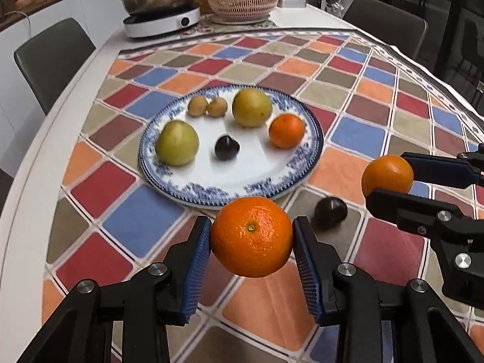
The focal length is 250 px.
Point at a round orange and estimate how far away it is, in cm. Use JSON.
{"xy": [252, 241], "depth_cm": 10.1}
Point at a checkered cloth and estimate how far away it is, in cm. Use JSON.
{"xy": [376, 78], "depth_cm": 42.9}
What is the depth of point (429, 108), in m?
0.36
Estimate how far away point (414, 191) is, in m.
0.24
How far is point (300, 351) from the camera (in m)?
0.14
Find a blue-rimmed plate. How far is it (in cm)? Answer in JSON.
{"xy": [189, 196], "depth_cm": 22.7}
